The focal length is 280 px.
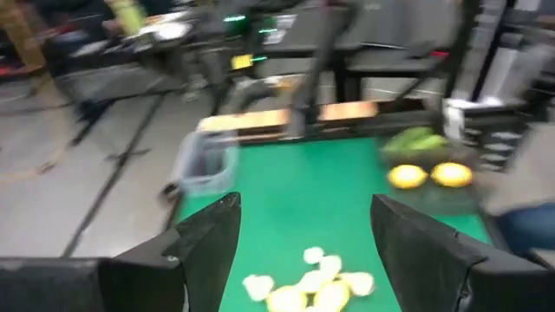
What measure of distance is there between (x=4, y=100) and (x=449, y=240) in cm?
486.6

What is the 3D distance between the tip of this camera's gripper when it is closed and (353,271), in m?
0.524

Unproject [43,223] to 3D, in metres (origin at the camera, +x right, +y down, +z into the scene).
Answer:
(-1.641, 0.447, 1.928)

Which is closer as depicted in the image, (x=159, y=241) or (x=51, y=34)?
(x=159, y=241)

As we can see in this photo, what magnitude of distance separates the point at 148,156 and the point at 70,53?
899 mm

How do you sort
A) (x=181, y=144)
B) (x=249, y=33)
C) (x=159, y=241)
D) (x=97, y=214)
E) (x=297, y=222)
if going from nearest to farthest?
(x=159, y=241)
(x=249, y=33)
(x=297, y=222)
(x=97, y=214)
(x=181, y=144)

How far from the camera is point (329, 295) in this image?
513 mm

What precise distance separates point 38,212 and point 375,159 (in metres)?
2.388

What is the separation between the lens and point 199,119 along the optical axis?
2481 millimetres

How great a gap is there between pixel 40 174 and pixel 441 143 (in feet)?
9.525

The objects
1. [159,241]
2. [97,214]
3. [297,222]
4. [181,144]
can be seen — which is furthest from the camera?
[181,144]

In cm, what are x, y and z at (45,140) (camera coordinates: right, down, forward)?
(-225.3, -17.3, 266.8)

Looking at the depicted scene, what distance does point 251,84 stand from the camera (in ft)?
1.967

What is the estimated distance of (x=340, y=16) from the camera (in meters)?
0.707

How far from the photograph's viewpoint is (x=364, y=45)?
3.510 ft

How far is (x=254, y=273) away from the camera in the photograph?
0.600 metres

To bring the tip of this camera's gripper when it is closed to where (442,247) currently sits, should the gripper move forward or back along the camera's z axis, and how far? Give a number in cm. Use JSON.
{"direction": "back", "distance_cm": 4.0}

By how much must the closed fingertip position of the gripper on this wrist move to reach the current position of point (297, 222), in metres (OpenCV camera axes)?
(0.033, 0.133, 0.562)

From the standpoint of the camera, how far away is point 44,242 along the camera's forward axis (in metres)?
1.811

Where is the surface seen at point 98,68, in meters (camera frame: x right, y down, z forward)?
(-2.343, -1.161, 3.587)

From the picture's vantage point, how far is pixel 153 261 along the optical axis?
60 mm

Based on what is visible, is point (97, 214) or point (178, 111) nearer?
point (97, 214)

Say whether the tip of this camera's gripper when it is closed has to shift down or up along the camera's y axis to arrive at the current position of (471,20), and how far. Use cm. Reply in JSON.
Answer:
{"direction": "up", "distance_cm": 30.3}

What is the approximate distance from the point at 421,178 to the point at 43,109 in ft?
12.873

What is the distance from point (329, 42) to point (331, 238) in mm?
494

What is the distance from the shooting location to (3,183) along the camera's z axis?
231.0 centimetres

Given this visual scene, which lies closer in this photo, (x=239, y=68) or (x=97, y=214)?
(x=239, y=68)
